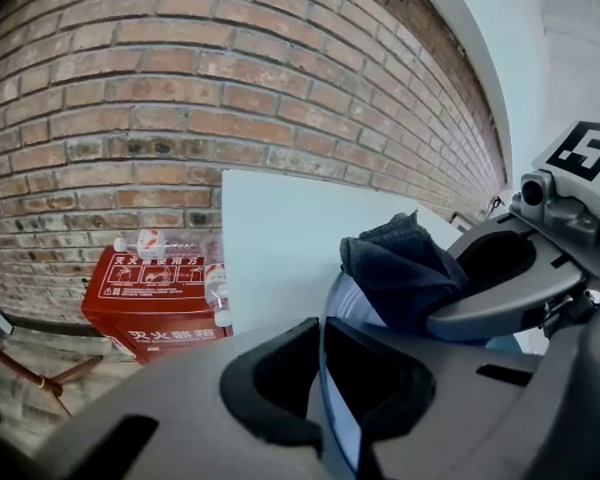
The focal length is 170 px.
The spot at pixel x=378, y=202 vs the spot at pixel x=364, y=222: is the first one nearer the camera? Nope.
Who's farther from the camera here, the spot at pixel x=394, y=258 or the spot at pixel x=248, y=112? The spot at pixel x=248, y=112.
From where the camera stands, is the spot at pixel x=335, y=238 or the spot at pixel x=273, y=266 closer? The spot at pixel x=273, y=266.
